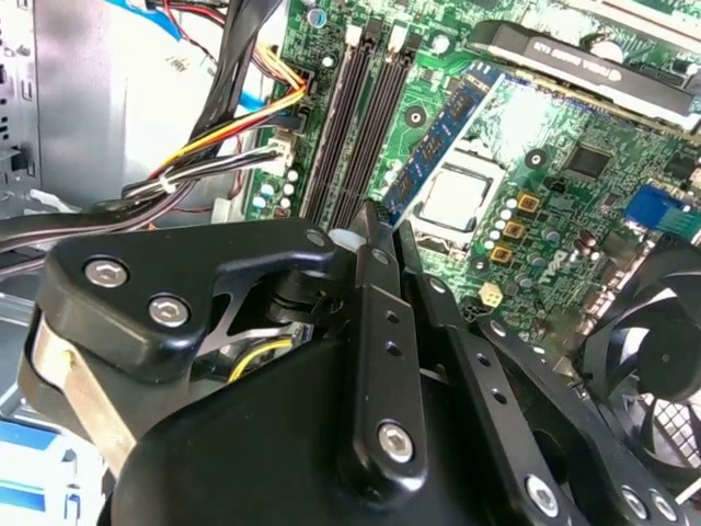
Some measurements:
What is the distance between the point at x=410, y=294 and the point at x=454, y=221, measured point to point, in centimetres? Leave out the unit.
15.1
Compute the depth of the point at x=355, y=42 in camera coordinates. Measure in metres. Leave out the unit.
0.207
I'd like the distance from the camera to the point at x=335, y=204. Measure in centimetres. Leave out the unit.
26.6
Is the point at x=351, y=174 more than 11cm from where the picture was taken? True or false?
True.
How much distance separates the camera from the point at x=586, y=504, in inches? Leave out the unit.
3.3
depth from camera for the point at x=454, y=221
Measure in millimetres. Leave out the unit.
267
